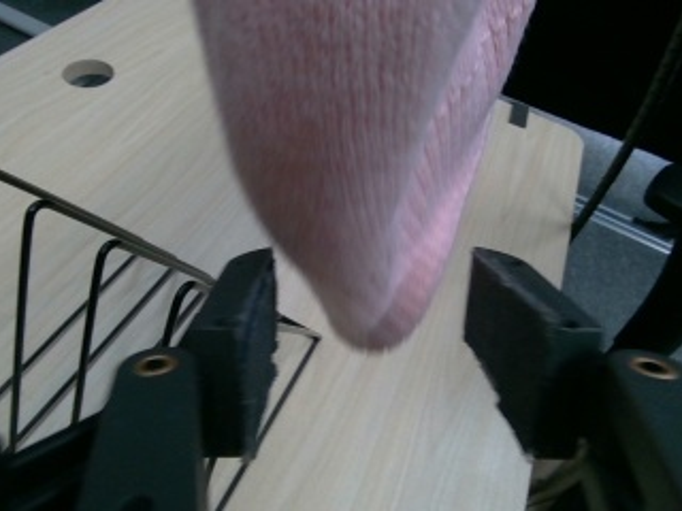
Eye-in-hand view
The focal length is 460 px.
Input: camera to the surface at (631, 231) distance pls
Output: 1.438 metres, roughly.
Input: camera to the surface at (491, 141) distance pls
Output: 0.535 metres, roughly.
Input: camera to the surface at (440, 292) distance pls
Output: 0.397 metres, roughly.
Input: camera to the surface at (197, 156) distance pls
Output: 0.435 metres, roughly.
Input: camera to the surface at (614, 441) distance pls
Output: 0.066 metres, roughly.
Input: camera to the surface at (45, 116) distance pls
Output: 0.427 metres, roughly.
